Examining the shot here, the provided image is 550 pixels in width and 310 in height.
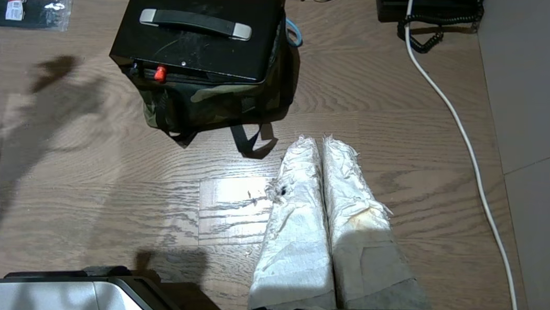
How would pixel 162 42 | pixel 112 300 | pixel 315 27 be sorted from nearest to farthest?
pixel 112 300 → pixel 162 42 → pixel 315 27

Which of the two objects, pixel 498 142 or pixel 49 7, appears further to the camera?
pixel 49 7

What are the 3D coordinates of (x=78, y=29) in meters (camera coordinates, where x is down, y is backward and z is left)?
(-0.293, -0.814, 0.459)

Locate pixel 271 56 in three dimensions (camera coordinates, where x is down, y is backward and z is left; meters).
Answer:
(-0.171, -0.592, 0.005)

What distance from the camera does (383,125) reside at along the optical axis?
27.10 inches

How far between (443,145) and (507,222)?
7.59 inches

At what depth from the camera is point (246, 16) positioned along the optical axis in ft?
1.97

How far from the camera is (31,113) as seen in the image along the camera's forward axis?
2.500ft

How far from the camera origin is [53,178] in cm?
71.7

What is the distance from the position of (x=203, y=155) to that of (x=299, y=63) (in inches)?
11.35

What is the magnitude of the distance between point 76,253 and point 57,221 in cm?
8.0

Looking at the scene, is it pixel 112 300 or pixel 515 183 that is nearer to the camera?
pixel 112 300

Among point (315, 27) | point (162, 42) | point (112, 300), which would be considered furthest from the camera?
point (315, 27)

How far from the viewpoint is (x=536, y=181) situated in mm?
551

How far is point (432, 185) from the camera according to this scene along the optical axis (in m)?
0.65

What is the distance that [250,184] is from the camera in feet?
2.22

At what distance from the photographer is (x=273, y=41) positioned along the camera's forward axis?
1.952 ft

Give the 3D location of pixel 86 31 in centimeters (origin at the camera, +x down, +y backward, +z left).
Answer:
(-28.6, -81.0, 43.8)

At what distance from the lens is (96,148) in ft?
2.38

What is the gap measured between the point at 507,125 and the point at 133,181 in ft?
2.46

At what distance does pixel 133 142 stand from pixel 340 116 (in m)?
0.44

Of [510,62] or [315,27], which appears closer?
[510,62]

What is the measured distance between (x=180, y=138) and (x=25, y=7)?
52.2 centimetres
